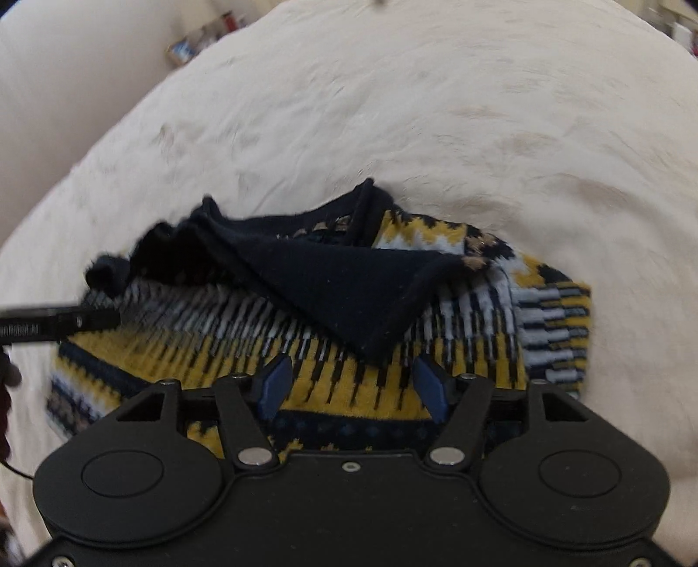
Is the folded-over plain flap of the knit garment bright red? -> No, it's dark navy or black.
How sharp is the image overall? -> The image is somewhat soft and grainy, with the background blurry.
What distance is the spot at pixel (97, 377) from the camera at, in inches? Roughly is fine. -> 8 inches.
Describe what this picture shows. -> A dark gripper is in front of a patterned knit garment in yellow, navy and pale grey, which lies partly folded on a cream, blanket-like surface.
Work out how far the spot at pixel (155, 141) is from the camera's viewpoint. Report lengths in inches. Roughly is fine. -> 18 inches.
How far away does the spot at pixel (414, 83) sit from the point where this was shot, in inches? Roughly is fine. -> 13 inches.
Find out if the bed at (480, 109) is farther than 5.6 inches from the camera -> Yes.
